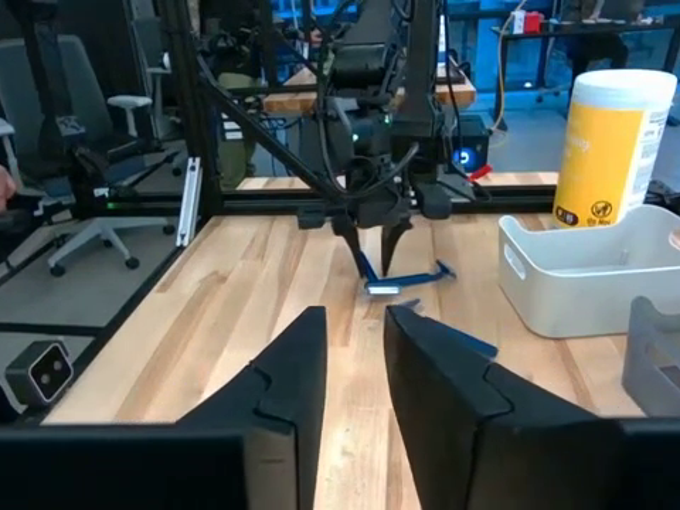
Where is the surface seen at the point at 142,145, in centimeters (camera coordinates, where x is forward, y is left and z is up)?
(238.0, 104.2, 57.8)

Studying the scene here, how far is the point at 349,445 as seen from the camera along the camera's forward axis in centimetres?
38.1

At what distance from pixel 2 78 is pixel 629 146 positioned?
2.347 m

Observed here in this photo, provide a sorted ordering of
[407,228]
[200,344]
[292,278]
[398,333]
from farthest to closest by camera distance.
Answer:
[292,278] > [407,228] > [200,344] > [398,333]

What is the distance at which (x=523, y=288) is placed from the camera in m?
0.485

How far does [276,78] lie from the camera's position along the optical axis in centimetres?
189.3

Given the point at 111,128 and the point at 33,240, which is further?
the point at 33,240

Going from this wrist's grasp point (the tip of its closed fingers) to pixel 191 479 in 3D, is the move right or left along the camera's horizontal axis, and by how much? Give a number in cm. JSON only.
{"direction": "left", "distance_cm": 1.7}

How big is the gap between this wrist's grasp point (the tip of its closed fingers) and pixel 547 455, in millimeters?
65

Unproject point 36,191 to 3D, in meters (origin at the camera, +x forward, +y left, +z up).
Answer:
(2.112, 1.440, 0.299)

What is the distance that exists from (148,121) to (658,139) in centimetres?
253.2

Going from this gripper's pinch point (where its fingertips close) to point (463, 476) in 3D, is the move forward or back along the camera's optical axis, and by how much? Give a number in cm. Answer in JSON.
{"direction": "back", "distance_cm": 4.4}

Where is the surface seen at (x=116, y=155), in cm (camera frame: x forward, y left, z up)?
(213.8, 105.9, 47.4)

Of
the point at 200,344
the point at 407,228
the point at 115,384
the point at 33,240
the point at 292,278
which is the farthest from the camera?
the point at 33,240

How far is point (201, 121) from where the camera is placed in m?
0.711

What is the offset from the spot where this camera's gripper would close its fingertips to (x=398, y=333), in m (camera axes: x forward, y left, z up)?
(-0.017, -0.006, 0.002)

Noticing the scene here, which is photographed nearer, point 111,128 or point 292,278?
point 292,278

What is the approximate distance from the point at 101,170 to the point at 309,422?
0.839 m

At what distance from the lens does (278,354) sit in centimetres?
7.8

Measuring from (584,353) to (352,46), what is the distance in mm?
399

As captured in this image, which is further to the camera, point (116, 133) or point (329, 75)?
point (116, 133)

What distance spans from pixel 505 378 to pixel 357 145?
0.424 m

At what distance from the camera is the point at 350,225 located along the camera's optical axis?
1.803 feet

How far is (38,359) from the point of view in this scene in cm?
41.1

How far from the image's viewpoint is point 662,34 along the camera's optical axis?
12.361ft

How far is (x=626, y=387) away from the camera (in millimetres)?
412

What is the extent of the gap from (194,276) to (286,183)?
32.1 centimetres
